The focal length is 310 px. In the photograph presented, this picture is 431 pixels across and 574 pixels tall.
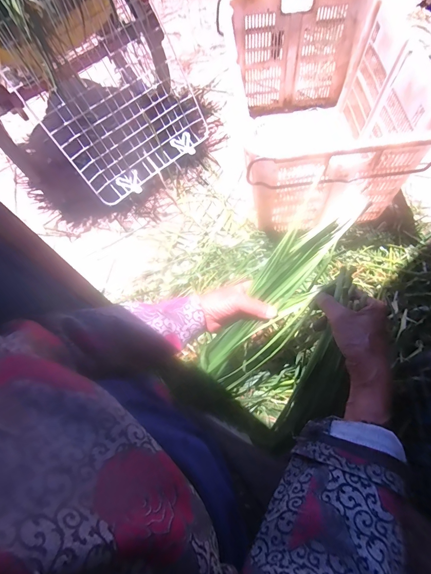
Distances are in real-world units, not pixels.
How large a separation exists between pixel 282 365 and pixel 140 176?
0.757m

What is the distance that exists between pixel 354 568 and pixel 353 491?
53mm

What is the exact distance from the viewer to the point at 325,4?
100.1 cm

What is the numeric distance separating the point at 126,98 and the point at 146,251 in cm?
44.3

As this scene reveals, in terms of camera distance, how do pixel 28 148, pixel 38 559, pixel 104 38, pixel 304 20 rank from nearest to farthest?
pixel 38 559 → pixel 104 38 → pixel 304 20 → pixel 28 148

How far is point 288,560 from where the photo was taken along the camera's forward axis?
25.4cm

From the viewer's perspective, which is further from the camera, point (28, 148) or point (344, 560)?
point (28, 148)

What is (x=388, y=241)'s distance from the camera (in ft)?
3.140

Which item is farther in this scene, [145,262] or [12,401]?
[145,262]

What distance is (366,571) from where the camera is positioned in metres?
0.224

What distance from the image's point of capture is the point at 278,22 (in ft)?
3.399

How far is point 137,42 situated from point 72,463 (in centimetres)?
114.5

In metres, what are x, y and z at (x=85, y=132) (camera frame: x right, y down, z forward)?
(-0.359, -0.428, 0.888)

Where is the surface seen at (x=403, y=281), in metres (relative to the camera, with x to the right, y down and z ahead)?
(0.546, -0.016, 0.853)

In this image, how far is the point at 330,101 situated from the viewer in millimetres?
1256

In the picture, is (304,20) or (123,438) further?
(304,20)

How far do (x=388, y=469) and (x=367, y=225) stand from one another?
871mm

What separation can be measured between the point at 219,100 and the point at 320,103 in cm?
42.3

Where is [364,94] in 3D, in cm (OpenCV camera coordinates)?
(55.6, -71.2, 112.2)

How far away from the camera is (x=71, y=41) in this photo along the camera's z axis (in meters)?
0.853

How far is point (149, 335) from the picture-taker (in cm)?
42.8

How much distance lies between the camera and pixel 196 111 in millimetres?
1057

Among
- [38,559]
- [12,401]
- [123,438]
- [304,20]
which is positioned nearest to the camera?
[38,559]
